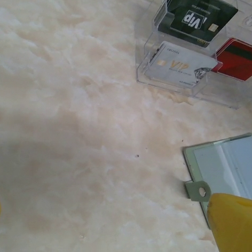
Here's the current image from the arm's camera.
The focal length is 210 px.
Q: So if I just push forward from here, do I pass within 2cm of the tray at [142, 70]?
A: no
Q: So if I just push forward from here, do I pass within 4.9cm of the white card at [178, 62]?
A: no
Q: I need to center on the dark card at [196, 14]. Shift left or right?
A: right
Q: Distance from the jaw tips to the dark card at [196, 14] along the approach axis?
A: 22cm along the approach axis.
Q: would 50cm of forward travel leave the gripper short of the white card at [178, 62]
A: no
